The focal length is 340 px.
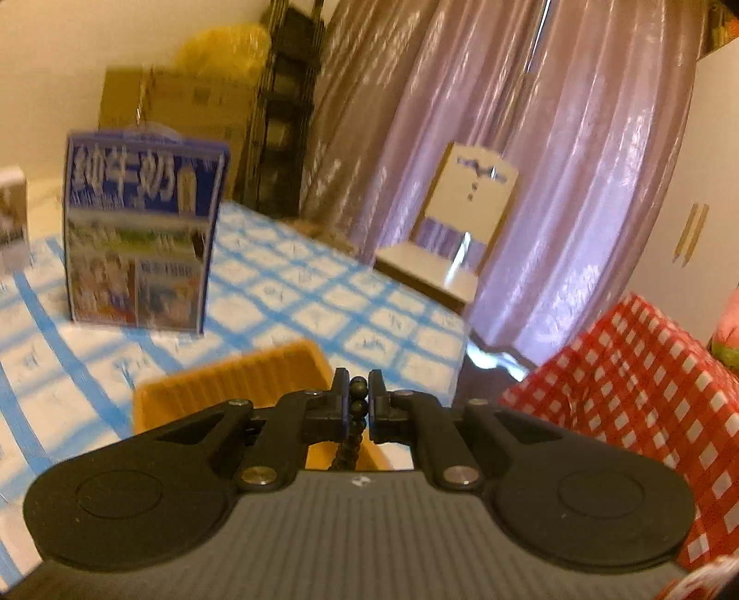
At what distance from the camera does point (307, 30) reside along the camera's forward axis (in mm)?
1447

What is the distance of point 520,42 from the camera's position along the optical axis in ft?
3.891

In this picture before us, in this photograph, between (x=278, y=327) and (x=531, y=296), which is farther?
(x=531, y=296)

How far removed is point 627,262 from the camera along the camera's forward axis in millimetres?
1273

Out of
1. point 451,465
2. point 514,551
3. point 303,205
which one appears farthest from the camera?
point 303,205

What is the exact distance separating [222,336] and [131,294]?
0.526 ft

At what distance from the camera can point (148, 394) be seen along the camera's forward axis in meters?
0.300

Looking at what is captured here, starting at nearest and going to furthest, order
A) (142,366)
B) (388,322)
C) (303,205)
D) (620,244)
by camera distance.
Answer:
(142,366) < (388,322) < (620,244) < (303,205)

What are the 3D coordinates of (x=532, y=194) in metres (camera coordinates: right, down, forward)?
(0.800, -0.454, 1.403)

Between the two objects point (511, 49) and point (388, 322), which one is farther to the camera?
point (511, 49)

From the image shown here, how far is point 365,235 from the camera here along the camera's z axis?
70.13 inches

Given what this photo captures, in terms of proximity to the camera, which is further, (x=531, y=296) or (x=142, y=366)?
(x=531, y=296)

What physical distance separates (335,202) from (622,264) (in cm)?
154.5

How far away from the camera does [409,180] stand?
1.630m

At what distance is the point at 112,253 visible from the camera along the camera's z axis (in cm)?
37.5

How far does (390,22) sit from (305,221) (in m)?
1.241

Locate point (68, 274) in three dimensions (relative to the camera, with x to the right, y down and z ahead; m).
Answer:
(-0.412, -0.025, 0.356)

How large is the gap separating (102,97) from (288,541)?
110.1 centimetres

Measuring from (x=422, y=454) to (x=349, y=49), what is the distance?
2025 millimetres

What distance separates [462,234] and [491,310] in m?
0.410

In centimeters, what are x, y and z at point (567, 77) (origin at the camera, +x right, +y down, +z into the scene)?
(95.9, -98.9, 113.8)

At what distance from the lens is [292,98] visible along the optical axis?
1.567 metres

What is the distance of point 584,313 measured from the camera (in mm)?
1441
